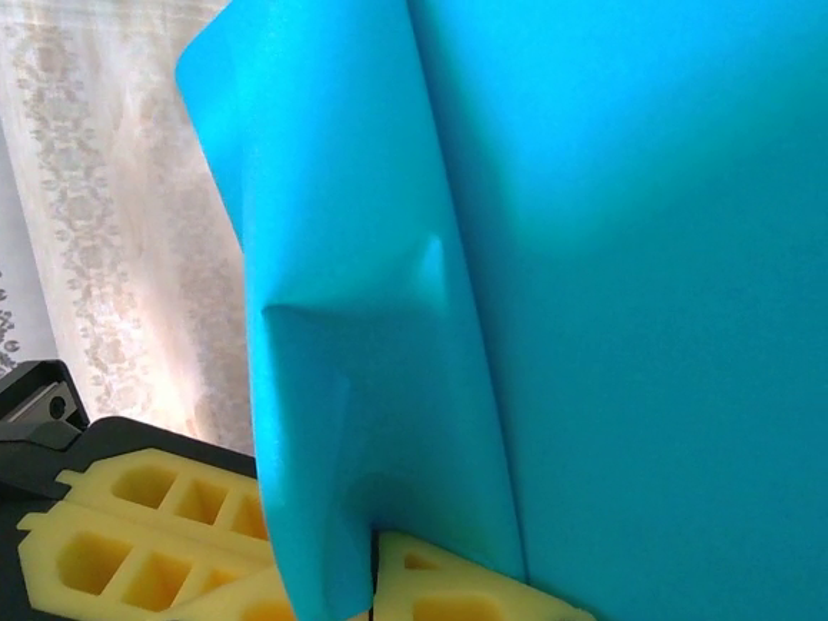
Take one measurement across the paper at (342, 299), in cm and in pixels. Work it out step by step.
Real size ≈ 2.6 cm
Edges: (247, 319), (466, 274)
Size in pixels = √((466 − 247)² + (319 − 274)²) = 224 px
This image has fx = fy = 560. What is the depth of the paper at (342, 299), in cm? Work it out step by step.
Depth = focal length × real size / size in pixels = 560 × 2.6 / 224 = 6.5 cm
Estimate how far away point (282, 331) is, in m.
0.062
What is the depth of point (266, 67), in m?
0.065
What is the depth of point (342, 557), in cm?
7.3
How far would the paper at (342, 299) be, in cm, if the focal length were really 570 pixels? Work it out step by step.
Depth = focal length × real size / size in pixels = 570 × 2.6 / 224 = 6.6 cm
